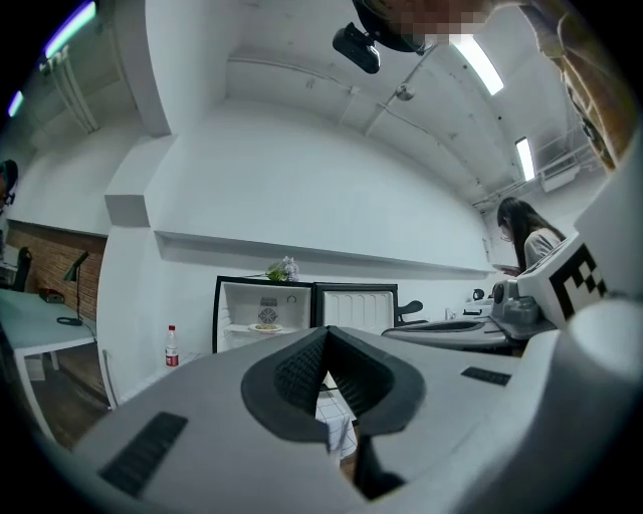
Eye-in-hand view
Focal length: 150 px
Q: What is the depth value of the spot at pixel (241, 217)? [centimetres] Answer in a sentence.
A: The distance from the camera to the spot at pixel (241, 217) is 82.6 cm.
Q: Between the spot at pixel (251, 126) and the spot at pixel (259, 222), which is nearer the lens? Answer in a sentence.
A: Between the spot at pixel (259, 222) and the spot at pixel (251, 126), the one closer to the camera is the spot at pixel (259, 222).
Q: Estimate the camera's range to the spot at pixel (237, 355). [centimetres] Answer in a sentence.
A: The picture puts the spot at pixel (237, 355) at a depth of 6.3 cm.
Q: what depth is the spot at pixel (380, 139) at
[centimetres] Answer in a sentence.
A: The spot at pixel (380, 139) sits 160.2 cm from the camera.
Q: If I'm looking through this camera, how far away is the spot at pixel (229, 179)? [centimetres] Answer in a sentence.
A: The spot at pixel (229, 179) is at a depth of 84.6 cm.
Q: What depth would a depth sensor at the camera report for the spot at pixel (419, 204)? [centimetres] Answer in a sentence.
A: Looking through the camera, the spot at pixel (419, 204) is about 152.3 cm away.
